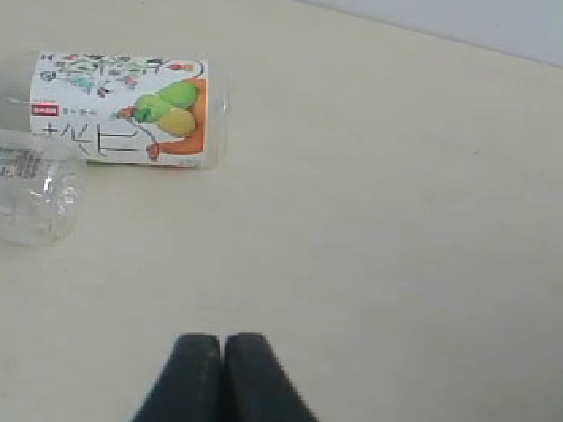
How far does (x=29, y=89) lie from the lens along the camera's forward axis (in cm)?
47.4

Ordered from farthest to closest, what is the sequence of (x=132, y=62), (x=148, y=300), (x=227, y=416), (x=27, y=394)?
(x=132, y=62), (x=148, y=300), (x=27, y=394), (x=227, y=416)

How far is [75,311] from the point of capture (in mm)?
433

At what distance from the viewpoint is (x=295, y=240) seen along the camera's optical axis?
0.492 meters

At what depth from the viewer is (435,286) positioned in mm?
483

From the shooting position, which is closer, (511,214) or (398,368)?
(398,368)

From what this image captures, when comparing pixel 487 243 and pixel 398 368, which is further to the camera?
pixel 487 243

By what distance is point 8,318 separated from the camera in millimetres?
425

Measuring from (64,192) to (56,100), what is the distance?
69mm

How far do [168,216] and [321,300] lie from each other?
110mm

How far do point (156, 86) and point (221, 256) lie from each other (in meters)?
0.114

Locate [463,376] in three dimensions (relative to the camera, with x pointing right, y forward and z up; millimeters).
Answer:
(98, 441, -89)

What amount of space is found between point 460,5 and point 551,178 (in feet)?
0.571

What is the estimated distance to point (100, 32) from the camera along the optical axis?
619 millimetres

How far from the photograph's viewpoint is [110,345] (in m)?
0.422

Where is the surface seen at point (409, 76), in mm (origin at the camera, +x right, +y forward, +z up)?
(102, 629, 107)

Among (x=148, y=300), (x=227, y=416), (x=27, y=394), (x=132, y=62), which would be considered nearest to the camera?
(x=227, y=416)

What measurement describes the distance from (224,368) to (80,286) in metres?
0.359

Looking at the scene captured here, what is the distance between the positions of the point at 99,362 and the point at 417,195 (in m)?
0.242

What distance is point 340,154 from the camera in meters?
0.554

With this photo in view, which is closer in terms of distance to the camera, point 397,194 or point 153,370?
point 153,370

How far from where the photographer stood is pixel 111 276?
0.453m

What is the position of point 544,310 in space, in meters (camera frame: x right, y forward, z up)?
(0.154, 0.482, -0.058)
